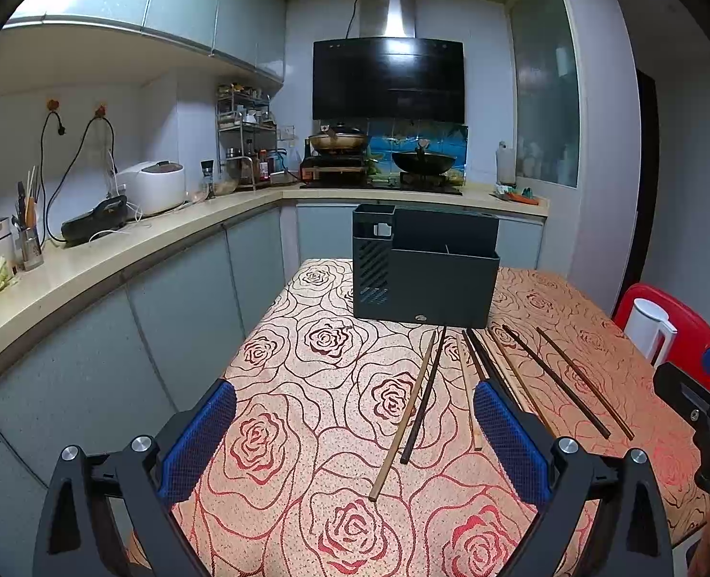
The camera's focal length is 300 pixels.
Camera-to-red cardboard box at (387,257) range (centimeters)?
I don't see the red cardboard box anywhere in the frame.
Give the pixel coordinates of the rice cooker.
(154,186)
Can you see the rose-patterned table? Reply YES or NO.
YES
